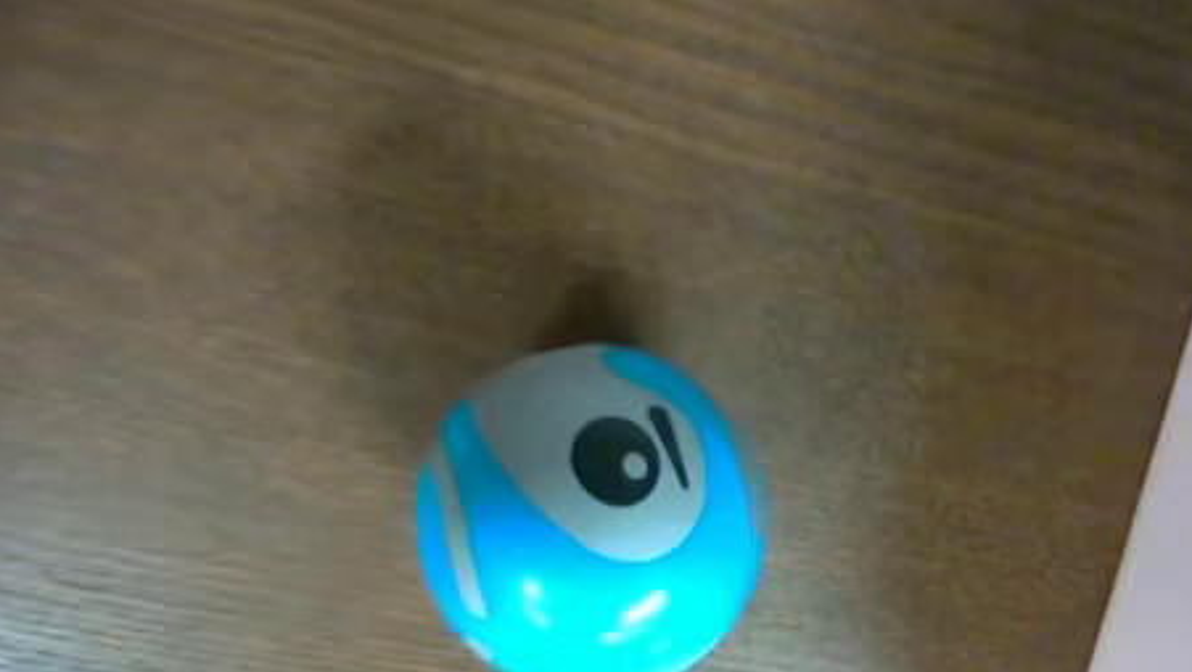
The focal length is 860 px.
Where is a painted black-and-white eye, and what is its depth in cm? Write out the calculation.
Pixel: (596, 445)
Edge pixels: (516, 366), (686, 536)
Span in pixels = √((686 − 516)² + (536 − 366)²) = 240 px
True span ≈ 3.7 cm
Distance from the camera = focal length × true span / span in pixels = 860 × 3.7 / 240 = 13.3 cm
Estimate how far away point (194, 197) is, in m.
0.164
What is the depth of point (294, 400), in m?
0.175
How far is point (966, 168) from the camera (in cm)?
17.2
